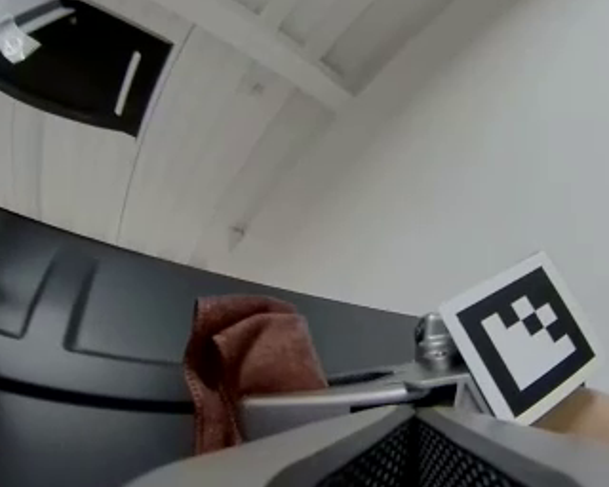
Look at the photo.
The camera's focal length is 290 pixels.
Prompt: How far into the scene is point (x=526, y=212), counting from the camera? In centimeters, please. Tell me briefly.
Response: The camera is 45.0 cm from point (x=526, y=212).

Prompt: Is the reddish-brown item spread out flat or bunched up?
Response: Bunched up and folded

Prompt: What distance is the cloth at (x=252, y=360) from the camera at? In centimeters, please. Tell me briefly.
Response: Maybe 15.0 cm.

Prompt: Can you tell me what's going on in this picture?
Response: A gripper with a black-and-white square marker is next to a reddish-brown cloth, with a dark grey surface and a pale wall and ceiling behind.

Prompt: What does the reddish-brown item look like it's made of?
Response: Soft fabric

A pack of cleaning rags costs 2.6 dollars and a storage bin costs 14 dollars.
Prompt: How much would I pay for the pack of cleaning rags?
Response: The pack of cleaning rags costs 2.6 dollars.

